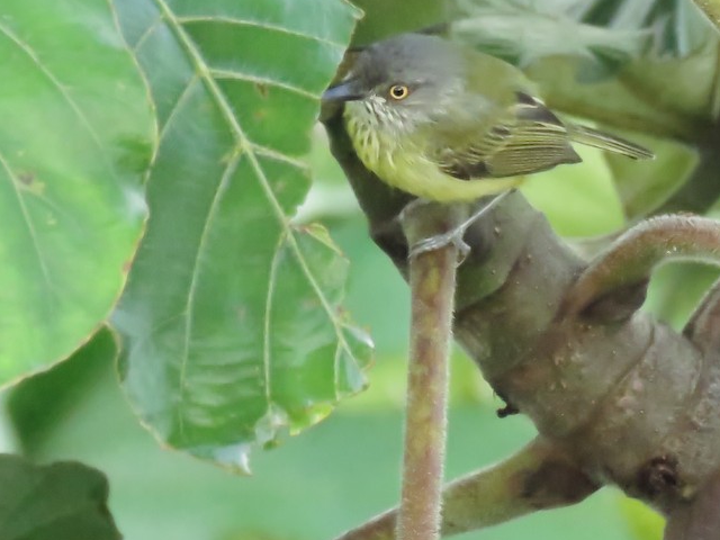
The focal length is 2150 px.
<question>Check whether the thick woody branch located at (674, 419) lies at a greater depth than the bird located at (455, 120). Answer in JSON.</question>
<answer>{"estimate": false}</answer>
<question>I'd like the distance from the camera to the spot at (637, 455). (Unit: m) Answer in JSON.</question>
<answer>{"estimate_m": 0.54}</answer>
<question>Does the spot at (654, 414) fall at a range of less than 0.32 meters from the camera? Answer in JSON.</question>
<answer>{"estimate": false}</answer>
